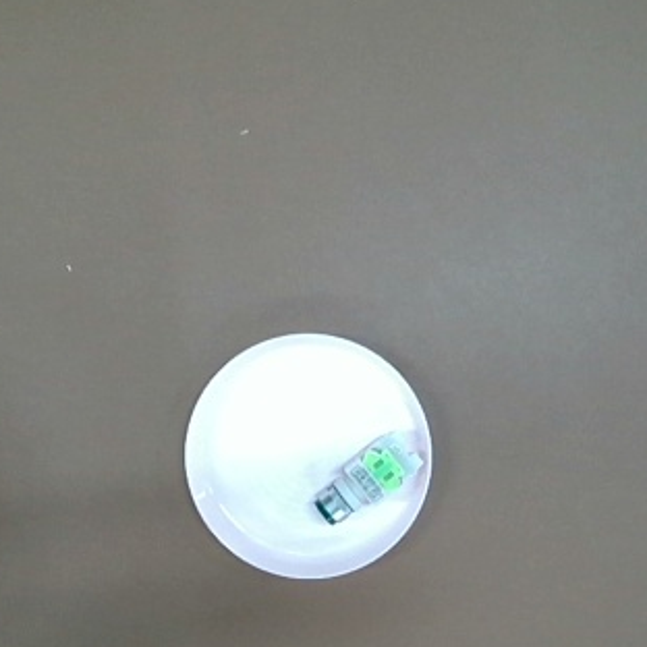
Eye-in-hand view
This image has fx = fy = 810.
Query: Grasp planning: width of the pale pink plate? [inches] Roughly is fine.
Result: 7
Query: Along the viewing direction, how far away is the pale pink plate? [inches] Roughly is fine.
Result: 24
